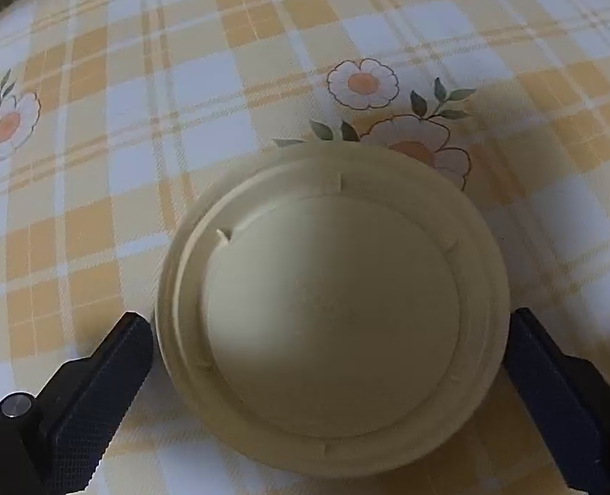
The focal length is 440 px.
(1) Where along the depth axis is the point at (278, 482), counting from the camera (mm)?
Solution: 106 mm
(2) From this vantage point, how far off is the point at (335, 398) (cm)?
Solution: 11 cm
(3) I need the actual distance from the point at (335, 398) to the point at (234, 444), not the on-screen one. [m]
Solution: 0.03 m
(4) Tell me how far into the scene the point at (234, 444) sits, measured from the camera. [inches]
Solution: 4 in
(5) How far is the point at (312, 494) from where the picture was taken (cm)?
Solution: 10 cm
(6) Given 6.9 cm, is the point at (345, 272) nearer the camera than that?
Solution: No
